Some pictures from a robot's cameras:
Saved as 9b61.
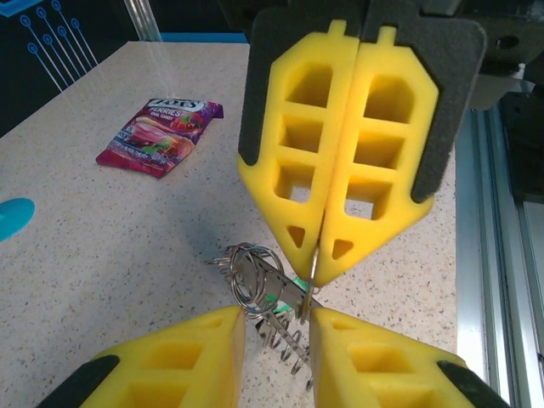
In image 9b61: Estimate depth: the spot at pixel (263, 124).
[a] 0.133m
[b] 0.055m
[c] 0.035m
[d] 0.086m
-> [d] 0.086m
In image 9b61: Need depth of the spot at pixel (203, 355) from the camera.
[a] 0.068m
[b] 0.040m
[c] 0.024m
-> [a] 0.068m
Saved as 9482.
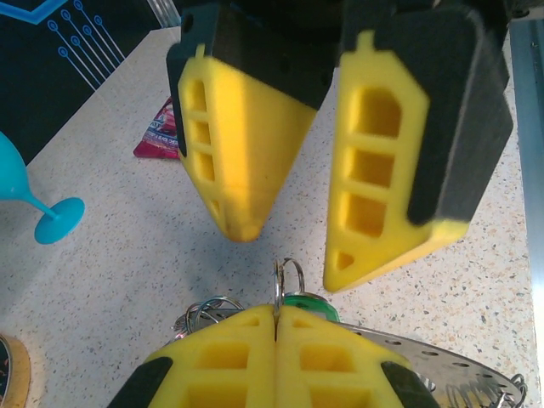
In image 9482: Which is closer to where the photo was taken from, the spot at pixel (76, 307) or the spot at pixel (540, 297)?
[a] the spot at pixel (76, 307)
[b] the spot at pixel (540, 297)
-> [b] the spot at pixel (540, 297)
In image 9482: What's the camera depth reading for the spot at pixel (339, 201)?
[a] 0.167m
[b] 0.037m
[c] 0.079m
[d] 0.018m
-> [c] 0.079m
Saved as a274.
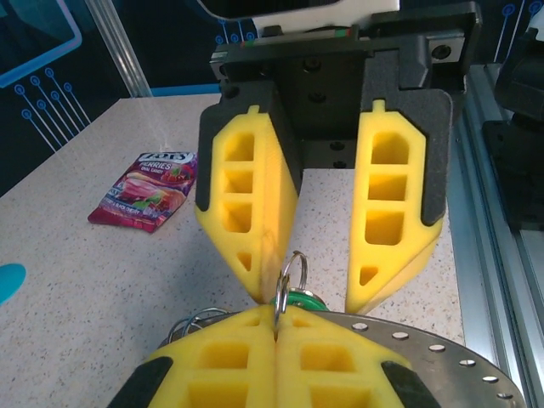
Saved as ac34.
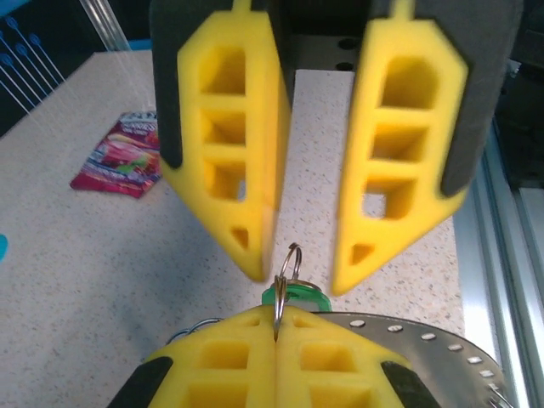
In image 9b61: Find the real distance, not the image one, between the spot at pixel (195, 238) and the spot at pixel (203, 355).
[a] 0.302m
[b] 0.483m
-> [a] 0.302m
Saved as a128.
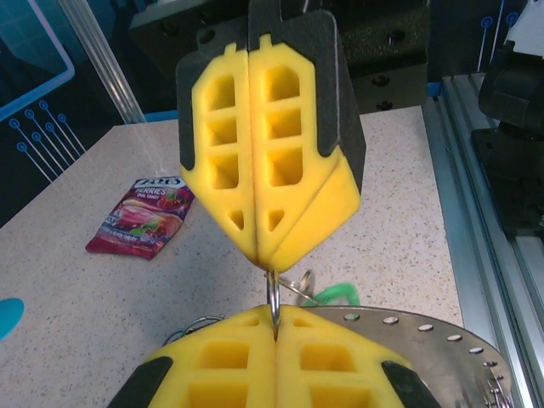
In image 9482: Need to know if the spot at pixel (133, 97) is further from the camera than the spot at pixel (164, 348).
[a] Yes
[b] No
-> [a] Yes
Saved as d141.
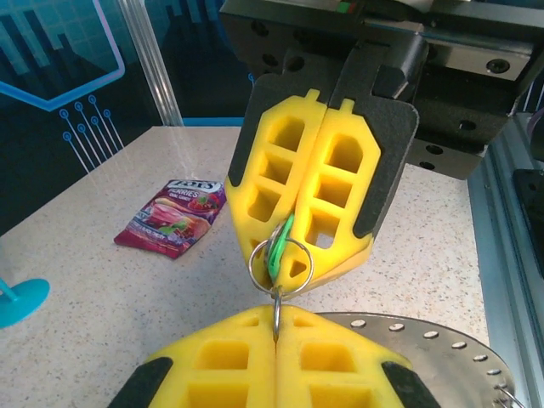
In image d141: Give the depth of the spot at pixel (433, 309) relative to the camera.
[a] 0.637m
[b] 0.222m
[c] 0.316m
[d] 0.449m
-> [c] 0.316m
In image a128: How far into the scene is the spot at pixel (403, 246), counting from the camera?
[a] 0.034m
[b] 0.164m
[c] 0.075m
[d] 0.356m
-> [d] 0.356m
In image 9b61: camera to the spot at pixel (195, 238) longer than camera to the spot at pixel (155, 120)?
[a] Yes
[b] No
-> [b] No
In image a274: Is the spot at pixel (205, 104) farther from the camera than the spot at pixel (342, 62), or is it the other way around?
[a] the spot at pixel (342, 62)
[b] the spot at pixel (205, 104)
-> [b] the spot at pixel (205, 104)
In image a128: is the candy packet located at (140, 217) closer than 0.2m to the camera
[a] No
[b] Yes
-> [a] No
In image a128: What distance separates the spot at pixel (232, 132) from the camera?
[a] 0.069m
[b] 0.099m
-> [b] 0.099m
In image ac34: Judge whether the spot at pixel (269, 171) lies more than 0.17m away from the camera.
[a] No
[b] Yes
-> [a] No
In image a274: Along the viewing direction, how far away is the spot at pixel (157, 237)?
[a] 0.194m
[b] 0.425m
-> [b] 0.425m
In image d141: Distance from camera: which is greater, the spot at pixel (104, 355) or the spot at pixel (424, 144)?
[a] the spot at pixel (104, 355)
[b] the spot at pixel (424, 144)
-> [a] the spot at pixel (104, 355)
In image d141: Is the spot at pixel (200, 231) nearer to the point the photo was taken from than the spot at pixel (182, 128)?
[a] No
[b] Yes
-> [b] Yes
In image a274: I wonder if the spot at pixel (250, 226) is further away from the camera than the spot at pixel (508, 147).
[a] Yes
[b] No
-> [b] No
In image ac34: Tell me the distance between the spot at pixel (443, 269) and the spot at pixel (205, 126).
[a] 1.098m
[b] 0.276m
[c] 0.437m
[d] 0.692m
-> [b] 0.276m
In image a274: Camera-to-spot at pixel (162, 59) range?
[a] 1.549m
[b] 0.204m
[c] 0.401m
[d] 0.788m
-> [d] 0.788m
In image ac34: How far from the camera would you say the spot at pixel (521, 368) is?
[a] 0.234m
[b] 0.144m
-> [a] 0.234m
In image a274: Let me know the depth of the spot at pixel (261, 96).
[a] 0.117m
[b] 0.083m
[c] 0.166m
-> [a] 0.117m
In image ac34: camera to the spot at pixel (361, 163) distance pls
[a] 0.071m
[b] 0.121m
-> [a] 0.071m
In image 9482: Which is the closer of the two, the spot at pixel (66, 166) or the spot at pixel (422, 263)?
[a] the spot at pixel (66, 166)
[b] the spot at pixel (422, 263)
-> [b] the spot at pixel (422, 263)
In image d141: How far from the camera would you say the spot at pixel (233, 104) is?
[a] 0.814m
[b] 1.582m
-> [a] 0.814m
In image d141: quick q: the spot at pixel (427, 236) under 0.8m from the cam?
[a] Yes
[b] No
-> [a] Yes
